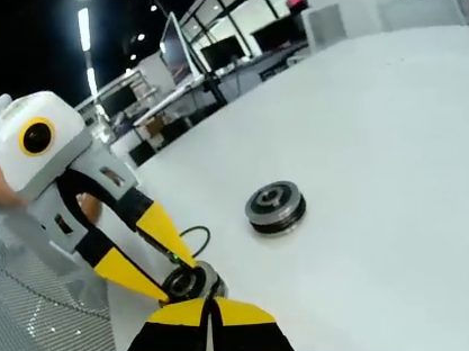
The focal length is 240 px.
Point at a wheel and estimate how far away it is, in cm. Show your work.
Location: (277, 205)
Edges: (248, 221), (301, 194)
Size in pixels = sqrt((301 - 248)^2 + (221 - 194)^2) = 59 px
Real size: about 4.2 cm
Depth = focal length * real size / size in pixels = 240 * 4.2 / 59 = 17.1 cm
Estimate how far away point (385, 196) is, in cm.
12.8
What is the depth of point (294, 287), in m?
0.12
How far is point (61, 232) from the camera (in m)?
0.14
